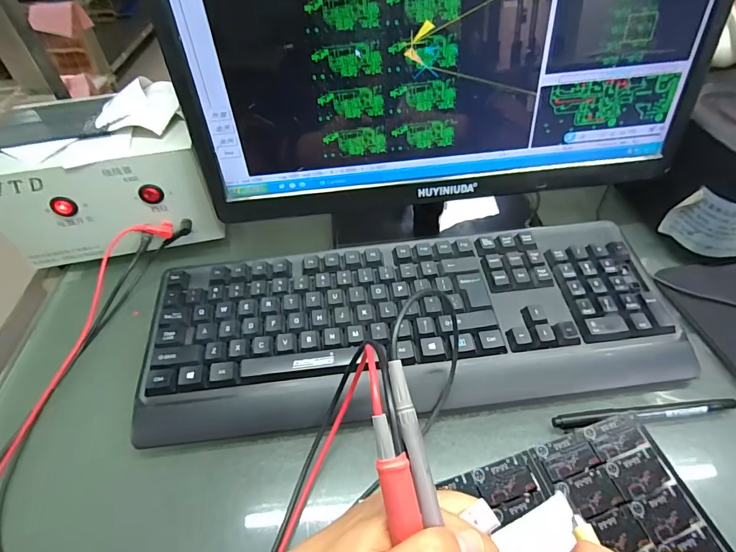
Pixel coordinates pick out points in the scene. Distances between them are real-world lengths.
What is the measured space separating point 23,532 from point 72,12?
2.549 m

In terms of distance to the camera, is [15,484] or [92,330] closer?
[15,484]

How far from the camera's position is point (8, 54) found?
435mm

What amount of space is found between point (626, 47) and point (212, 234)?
425 mm

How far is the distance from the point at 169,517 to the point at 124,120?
1.150 ft

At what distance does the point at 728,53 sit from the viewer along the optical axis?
41.8cm

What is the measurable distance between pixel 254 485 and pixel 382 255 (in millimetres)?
215

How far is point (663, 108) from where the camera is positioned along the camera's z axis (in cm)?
37.8

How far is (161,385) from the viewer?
12.81 inches

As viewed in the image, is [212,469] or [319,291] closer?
[212,469]

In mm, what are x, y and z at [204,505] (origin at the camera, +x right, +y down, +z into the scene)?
(-115, 162, 299)

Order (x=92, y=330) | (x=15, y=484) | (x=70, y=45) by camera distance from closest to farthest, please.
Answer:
(x=15, y=484), (x=92, y=330), (x=70, y=45)

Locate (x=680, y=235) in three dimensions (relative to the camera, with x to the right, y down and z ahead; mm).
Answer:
(313, -40, 425)

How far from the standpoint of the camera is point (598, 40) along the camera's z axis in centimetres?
34.0

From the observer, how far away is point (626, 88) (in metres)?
0.364

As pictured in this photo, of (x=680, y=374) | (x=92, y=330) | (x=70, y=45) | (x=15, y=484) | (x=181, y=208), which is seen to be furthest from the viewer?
(x=70, y=45)

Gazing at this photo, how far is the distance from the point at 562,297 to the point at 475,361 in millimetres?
102

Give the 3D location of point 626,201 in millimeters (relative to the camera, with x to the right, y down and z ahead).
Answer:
(300, -86, 492)

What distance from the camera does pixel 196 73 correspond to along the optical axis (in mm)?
334

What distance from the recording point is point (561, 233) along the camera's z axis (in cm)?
40.6

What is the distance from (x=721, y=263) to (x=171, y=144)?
0.555 metres

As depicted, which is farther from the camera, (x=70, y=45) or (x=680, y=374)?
(x=70, y=45)

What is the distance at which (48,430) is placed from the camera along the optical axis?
33.3 cm
